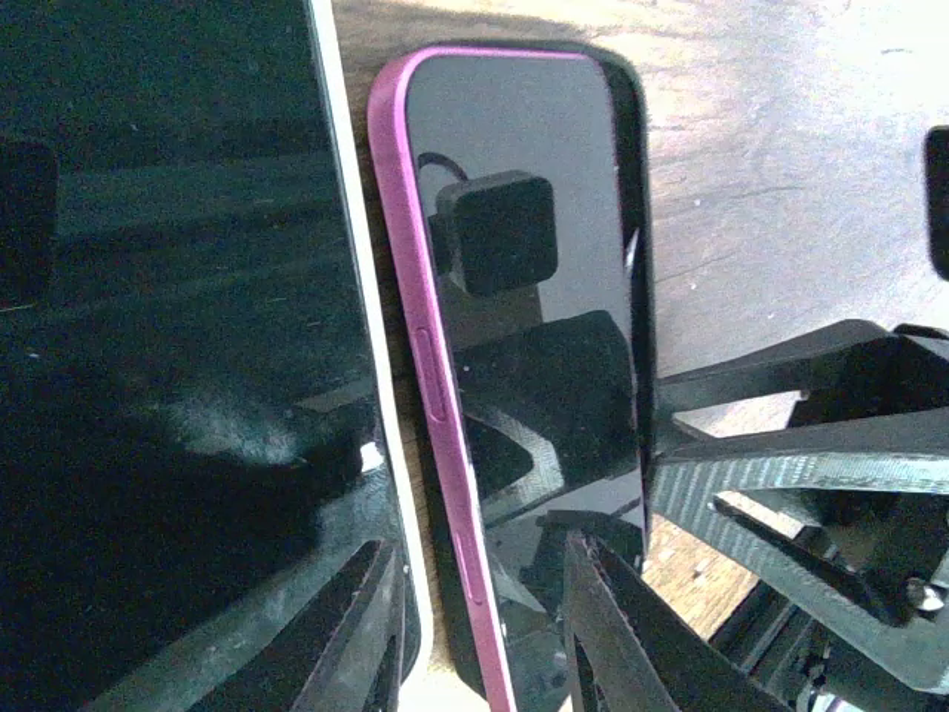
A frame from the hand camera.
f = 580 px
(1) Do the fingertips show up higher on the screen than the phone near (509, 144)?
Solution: No.
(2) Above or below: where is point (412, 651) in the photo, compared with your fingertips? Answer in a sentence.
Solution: Point (412, 651) appears below the fingertips in the photo.
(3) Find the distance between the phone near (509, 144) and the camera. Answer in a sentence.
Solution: The phone near (509, 144) appears at a camera distance of 11.5 centimetres.
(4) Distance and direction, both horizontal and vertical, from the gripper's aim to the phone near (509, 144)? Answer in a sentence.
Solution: For the TCP to aim directly at the phone near (509, 144), the required in-plane correction is 0.5 centimetres to the right and 6.2 centimetres up.
